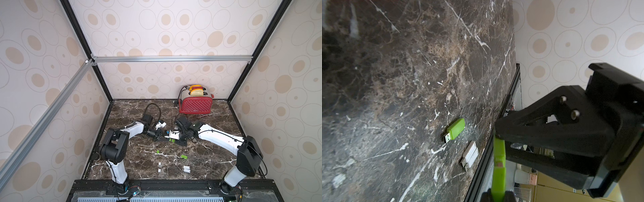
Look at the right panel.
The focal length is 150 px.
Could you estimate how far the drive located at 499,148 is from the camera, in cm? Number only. 11.0
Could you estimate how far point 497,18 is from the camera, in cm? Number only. 42.3
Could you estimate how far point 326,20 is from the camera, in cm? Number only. 11.8
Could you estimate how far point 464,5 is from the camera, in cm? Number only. 27.3
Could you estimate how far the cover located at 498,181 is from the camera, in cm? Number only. 8.8
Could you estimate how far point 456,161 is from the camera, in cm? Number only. 26.6
